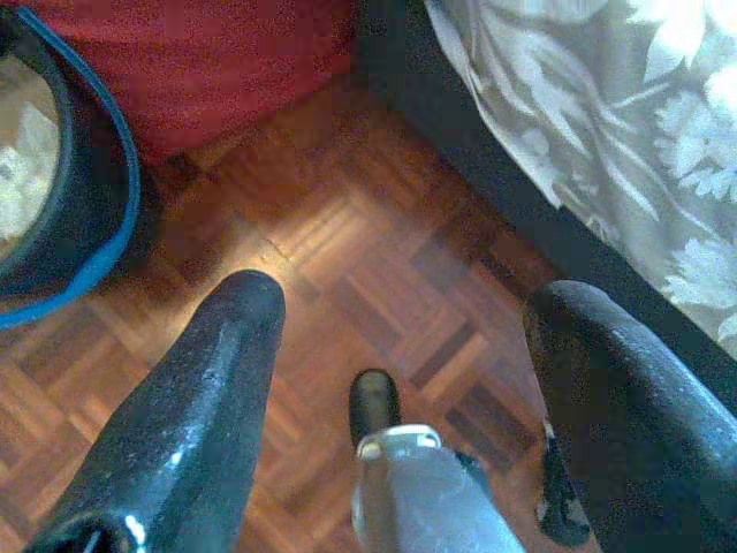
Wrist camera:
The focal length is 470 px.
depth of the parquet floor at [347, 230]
Close to 26.7 inches.

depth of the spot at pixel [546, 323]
Close to 3.7 inches.

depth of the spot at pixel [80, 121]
Close to 15.5 inches.

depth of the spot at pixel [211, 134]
Close to 24.3 inches.

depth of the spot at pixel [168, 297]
Close to 25.9 inches.

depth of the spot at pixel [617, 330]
Close to 3.0 inches.

